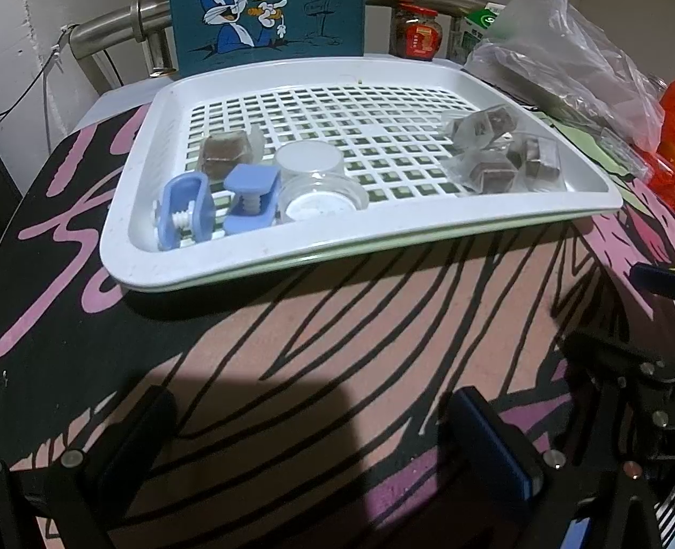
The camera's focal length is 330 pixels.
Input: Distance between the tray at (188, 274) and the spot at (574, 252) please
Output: 217 mm.
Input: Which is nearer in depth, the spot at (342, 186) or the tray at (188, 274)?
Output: The tray at (188, 274).
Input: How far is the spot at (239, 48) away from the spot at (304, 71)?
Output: 158 mm.
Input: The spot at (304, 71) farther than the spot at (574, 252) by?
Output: 102 mm.
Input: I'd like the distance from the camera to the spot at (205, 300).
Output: 137 mm.
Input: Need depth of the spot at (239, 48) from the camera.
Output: 348 mm.
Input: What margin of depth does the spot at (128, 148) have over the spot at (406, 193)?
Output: 53 mm.
